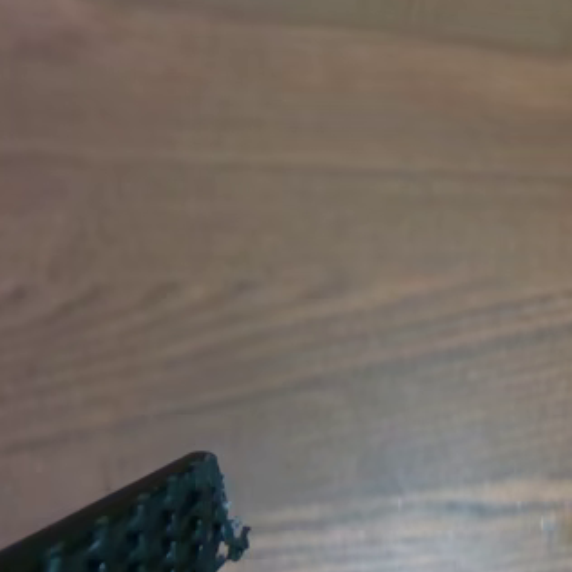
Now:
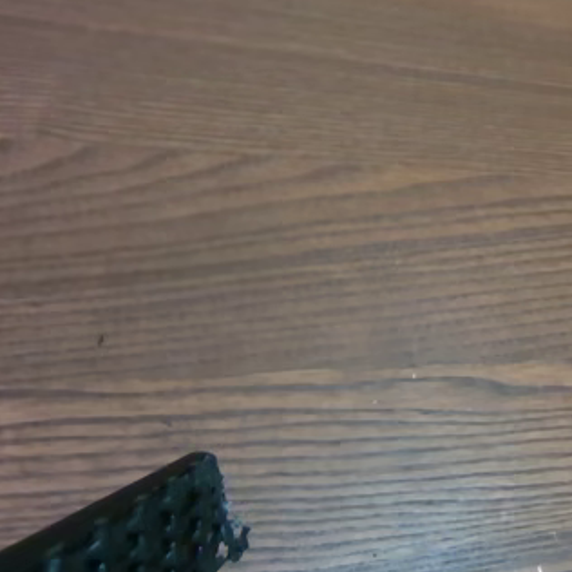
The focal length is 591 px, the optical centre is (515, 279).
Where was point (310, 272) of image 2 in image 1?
[302, 402]
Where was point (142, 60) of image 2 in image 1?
[143, 187]
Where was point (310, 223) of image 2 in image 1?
[302, 350]
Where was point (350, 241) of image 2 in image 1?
[340, 366]
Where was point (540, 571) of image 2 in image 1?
out of view
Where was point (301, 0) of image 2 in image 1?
[293, 104]
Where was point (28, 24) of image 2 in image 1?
[38, 160]
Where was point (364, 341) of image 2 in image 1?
[353, 471]
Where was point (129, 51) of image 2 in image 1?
[131, 178]
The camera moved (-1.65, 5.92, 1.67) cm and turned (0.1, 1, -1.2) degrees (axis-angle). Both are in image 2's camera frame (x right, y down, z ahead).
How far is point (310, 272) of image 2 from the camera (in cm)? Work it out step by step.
In image 1: (302, 402)
Lens distortion: small
With the camera's turn undone = (302, 402) rotated by (-0.1, -1, 1.2) degrees = (288, 399)
Disparity in y = 399 - 272 = 127 px
Pixels from centre = 399 - 279 = 120 px
Depth = (focal length * move down - pixels from centre * move ahead) / disparity = (591 * 5.92 - 120 * 1.67) / 127 = (3498.72 - 200.4) / 127 = 3298.32 / 127 = 26.0 cm
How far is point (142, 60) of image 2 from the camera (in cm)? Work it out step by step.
In image 1: (143, 187)
Lens distortion: small
With the camera's turn undone = (143, 187) rotated by (-0.1, -1, 1.2) degrees = (131, 179)
Disparity in y = 179 - 60 = 119 px
Pixels from centre = 179 - 279 = -100 px
Depth = (focal length * move down - pixels from centre * move ahead) / disparity = (591 * 5.92 - (-100) * 1.67) / 119 = (3498.72 - (-167)) / 119 = 3665.72 / 119 = 30.8 cm
